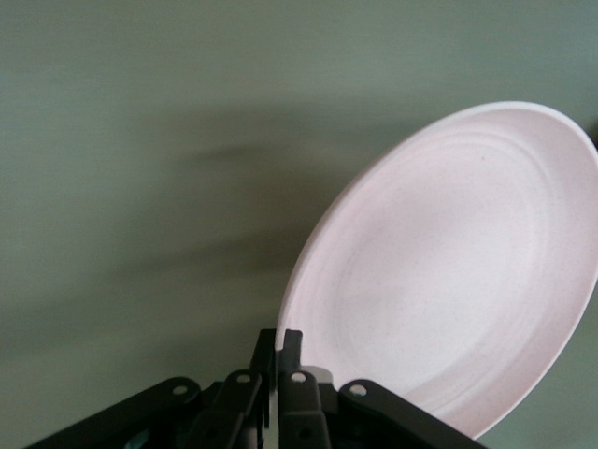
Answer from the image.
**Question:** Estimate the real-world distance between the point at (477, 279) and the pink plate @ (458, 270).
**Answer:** Roughly 1.6 centimeters in a straight line.

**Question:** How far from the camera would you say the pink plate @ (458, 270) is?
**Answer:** Somewhere near 19.2 centimeters.

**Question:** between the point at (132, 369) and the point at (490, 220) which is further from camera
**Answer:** The point at (132, 369) is further away.

